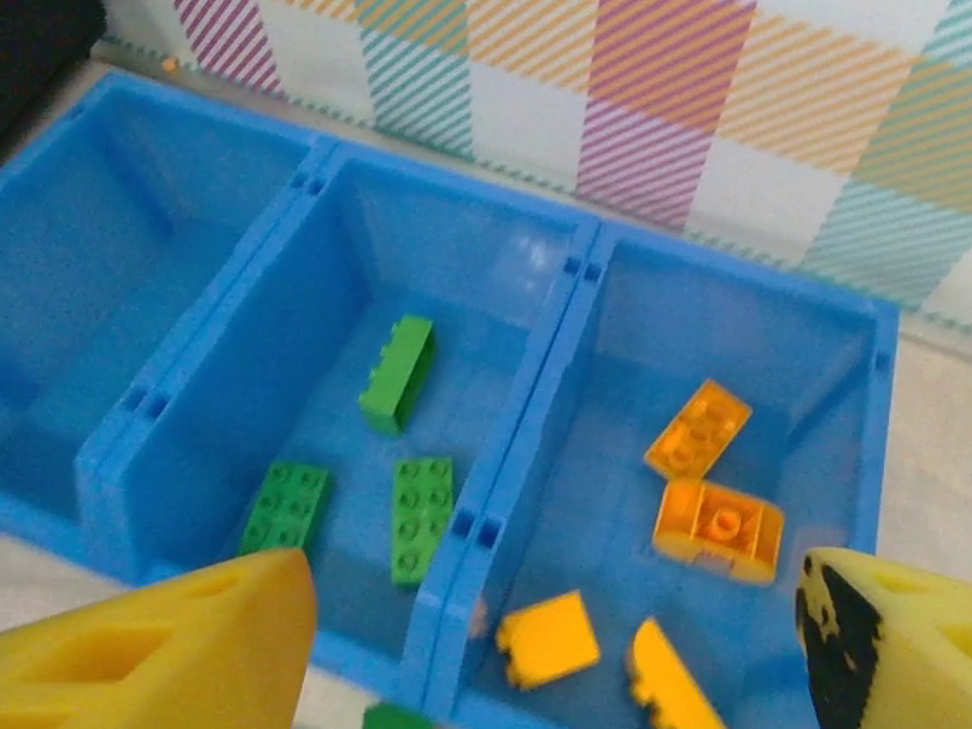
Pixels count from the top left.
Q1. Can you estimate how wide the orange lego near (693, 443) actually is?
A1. 3.2 centimeters

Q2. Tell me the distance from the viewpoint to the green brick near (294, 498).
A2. 35.8 centimeters

